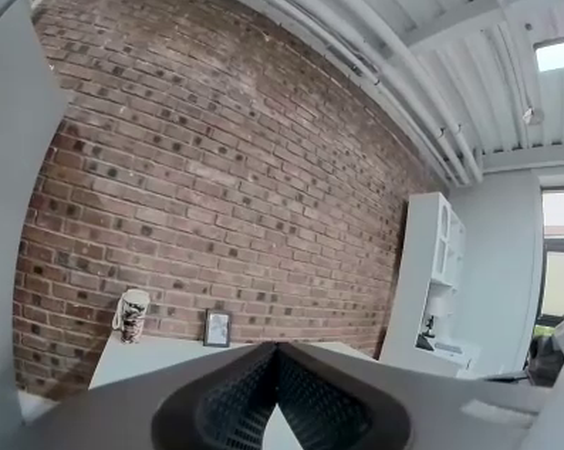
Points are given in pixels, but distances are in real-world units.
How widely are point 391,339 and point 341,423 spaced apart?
170.1cm

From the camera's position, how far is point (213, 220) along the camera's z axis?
840mm

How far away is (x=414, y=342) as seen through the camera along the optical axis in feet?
4.009

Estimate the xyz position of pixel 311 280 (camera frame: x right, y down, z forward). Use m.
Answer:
(0.158, 0.290, 1.102)

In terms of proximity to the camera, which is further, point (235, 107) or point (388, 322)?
point (388, 322)

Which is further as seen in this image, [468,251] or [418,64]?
[468,251]

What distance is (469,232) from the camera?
1.983m

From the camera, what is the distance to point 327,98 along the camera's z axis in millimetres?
1216

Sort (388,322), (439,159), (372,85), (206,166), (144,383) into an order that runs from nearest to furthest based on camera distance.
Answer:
1. (144,383)
2. (206,166)
3. (372,85)
4. (388,322)
5. (439,159)

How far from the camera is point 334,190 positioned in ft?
3.951

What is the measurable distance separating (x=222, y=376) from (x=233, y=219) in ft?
2.755

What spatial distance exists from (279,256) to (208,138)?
0.604 metres

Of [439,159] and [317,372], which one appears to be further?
[439,159]

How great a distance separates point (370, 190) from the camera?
139.3 centimetres

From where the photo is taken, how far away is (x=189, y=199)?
2.596ft

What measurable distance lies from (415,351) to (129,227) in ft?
5.760

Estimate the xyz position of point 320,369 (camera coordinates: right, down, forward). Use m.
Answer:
(0.016, 0.058, 0.076)

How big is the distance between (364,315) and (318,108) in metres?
1.347

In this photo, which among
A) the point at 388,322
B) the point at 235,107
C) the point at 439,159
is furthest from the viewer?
the point at 439,159

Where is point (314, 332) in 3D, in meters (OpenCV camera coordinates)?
(0.187, 0.600, 1.109)

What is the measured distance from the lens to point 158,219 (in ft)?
2.385

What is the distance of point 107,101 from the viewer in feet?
2.029

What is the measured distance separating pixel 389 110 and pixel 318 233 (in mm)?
1272
